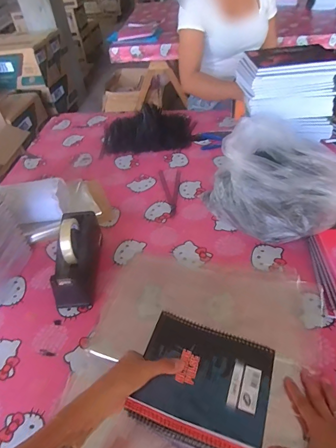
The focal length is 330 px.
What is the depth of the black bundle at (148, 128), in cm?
112.7
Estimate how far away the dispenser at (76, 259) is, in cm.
70.0
